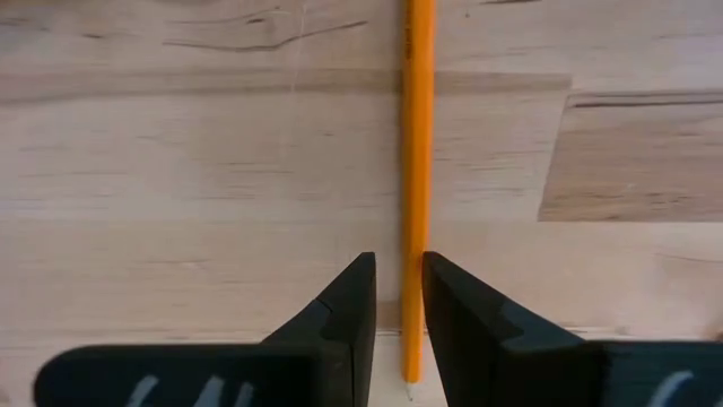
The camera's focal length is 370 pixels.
Operator: Determine whether the orange pencil @ (x=418, y=170) is positioned at a distance of less than 190 mm from the camera. Reply YES or NO.
Robot: YES
Operator: Which one is farther, camera-wise: pixel (x=63, y=273) or pixel (x=36, y=98)?
Robot: Pixel (x=63, y=273)
Operator: What's the camera depth reading for pixel (x=22, y=195)? Use millimetres.
Robot: Around 104 mm
Operator: How far from the camera would you say pixel (x=188, y=184) is? Use millimetres.
Robot: Around 105 mm
Operator: Give me the depth of pixel (x=562, y=158). Use millimetres.
Robot: Around 108 mm
Operator: how far away is the orange pencil @ (x=418, y=170) from pixel (x=22, y=195)
Use millimetres.
Robot: Around 114 mm
Operator: Give me the range from the camera to pixel (x=564, y=152). Use millimetres.
Robot: Around 107 mm
Operator: At what distance from the camera does pixel (x=315, y=287) appear? Use millimetres.
Robot: Around 123 mm
